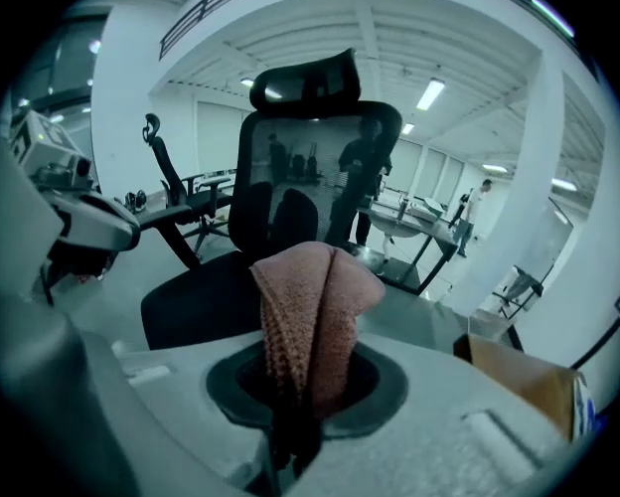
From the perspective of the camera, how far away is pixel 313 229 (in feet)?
1.232

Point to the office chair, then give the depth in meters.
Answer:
(290,213), 0.402 meters

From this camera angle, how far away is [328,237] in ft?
1.176

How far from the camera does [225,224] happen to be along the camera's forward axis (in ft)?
5.024

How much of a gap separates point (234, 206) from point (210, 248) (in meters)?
1.062

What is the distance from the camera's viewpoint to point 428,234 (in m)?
0.921

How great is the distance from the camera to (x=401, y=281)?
119.2cm

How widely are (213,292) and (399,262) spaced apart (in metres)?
1.595

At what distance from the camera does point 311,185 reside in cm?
35.8

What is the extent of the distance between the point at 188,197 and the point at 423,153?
248.39 inches

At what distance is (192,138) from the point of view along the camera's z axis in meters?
2.552

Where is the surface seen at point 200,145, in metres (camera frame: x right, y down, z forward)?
(-2.725, -2.558, 2.821)

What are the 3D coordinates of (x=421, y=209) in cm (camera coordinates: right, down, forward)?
(96.3, -34.1, 110.1)

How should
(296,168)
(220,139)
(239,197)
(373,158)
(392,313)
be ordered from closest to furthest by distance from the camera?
(373,158), (296,168), (239,197), (392,313), (220,139)

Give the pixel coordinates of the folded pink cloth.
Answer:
(314, 313)

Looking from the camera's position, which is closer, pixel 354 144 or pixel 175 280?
pixel 354 144

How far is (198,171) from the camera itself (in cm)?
306.0

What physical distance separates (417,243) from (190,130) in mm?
5369

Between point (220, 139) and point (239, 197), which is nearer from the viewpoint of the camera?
point (239, 197)
